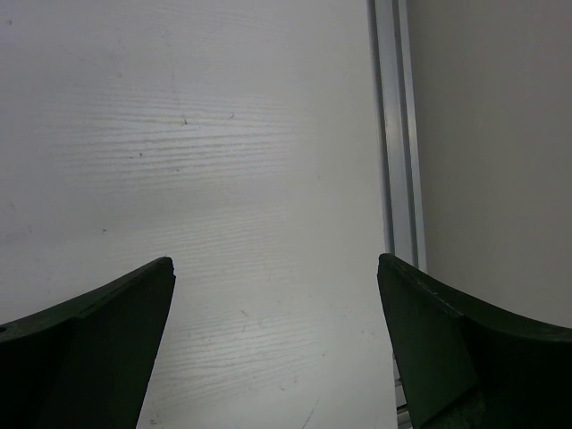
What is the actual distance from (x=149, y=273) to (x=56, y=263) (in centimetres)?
15.9

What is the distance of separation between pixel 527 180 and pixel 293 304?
0.743 feet

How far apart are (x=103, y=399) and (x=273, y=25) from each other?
29.7 cm

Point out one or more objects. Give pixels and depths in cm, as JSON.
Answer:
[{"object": "rail", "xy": [393, 134], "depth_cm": 35.8}]

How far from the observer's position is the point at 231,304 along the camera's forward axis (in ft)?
0.933

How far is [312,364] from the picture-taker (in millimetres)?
312

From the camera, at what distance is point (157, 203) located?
26.3 centimetres

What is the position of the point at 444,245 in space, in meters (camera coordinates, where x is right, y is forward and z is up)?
(0.172, 0.385, -0.031)

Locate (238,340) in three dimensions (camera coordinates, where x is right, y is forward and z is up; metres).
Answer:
(-0.040, 0.286, -0.100)

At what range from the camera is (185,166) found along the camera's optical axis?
0.887 feet

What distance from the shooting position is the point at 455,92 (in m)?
0.356

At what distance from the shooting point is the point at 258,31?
293mm

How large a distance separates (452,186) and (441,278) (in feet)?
0.338

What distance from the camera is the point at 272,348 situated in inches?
11.71

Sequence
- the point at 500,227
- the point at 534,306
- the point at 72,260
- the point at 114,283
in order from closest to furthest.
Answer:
1. the point at 114,283
2. the point at 72,260
3. the point at 534,306
4. the point at 500,227

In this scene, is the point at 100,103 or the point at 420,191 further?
the point at 420,191

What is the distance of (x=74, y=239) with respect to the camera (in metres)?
0.242

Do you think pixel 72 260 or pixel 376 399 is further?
pixel 376 399
